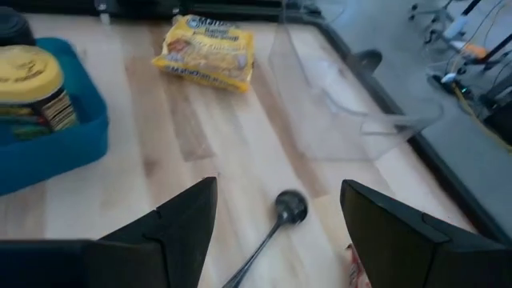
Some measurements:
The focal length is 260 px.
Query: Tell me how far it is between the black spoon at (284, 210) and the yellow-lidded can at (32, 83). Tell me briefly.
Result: Just about 24.5 cm.
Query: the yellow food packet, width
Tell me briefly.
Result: 13.0 cm or so.
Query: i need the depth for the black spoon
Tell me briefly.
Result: Around 28.7 cm.
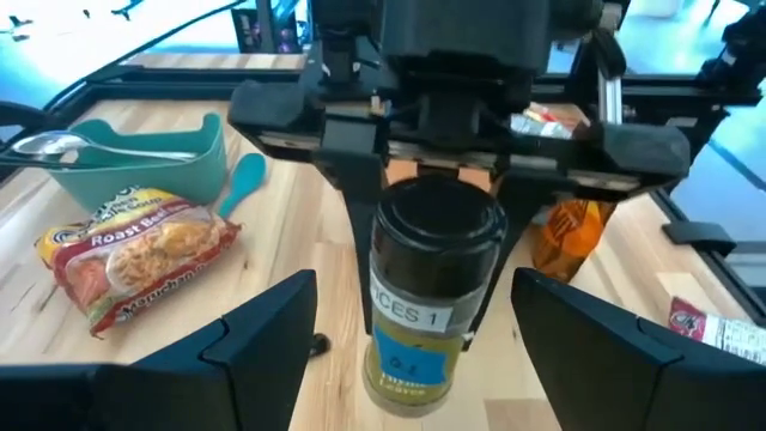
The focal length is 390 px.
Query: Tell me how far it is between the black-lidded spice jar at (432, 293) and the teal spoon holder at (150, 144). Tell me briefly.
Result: Just about 43.1 cm.
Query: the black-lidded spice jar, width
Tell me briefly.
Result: 4.0 cm or so.
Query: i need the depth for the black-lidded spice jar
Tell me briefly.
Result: Around 12.3 cm.
